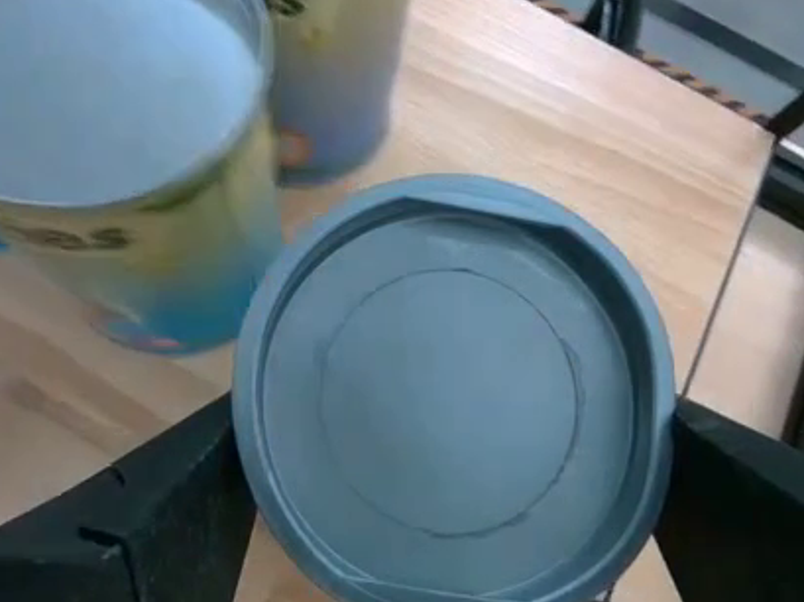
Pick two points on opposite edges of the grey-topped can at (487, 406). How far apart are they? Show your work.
Real size ≈ 6.3 cm
Endpoints: (232, 406), (675, 406)
Size in the image = 675 - 232 = 443 px
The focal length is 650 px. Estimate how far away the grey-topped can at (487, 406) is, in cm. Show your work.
Distance = focal length × real size / size in the image = 650 × 6.3 / 443 = 9.2 cm
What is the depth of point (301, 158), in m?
0.200
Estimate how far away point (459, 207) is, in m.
0.095
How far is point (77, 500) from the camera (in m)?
0.068
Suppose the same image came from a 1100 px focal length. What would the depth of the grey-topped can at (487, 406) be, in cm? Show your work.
Distance = focal length × real size / size in the image = 1100 × 6.3 / 443 = 15.6 cm
